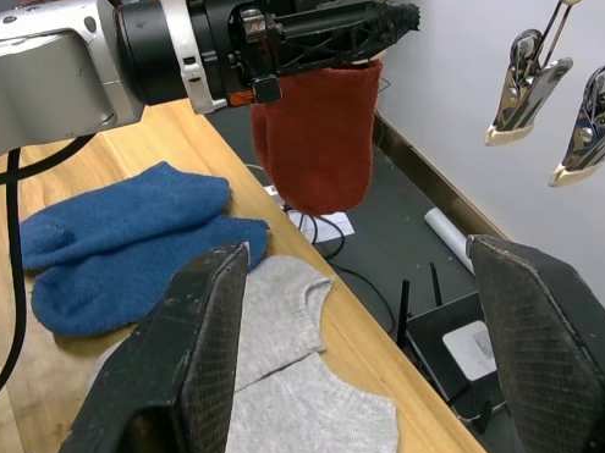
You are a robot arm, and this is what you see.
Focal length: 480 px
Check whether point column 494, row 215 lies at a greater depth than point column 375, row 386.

Yes

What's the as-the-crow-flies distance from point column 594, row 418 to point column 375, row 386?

292 mm

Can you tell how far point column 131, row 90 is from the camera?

235 mm

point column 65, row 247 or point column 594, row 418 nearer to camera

Point column 594, row 418

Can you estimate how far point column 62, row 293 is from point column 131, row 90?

202 mm

